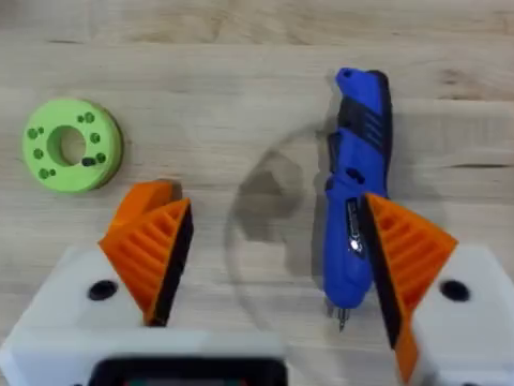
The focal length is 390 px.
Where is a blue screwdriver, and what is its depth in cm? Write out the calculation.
Position in the image: (361, 139)
Edge pixels: (344, 326), (365, 72)
Size in the image = √((365 - 344)² + (326 - 72)²) = 255 px
Actual size ≈ 22.4 cm
Depth = focal length × actual size / size in the image = 390 × 22.4 / 255 = 34.3 cm
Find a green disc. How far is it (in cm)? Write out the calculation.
Position in the image: (65, 114)
Edge pixels: (23, 145), (121, 145)
Size in the image = 121 - 23 = 98 px
Actual size ≈ 9.2 cm
Depth = focal length × actual size / size in the image = 390 × 9.2 / 98 = 36.6 cm
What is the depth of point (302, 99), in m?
0.36
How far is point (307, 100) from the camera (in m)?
0.36
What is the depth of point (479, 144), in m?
0.36
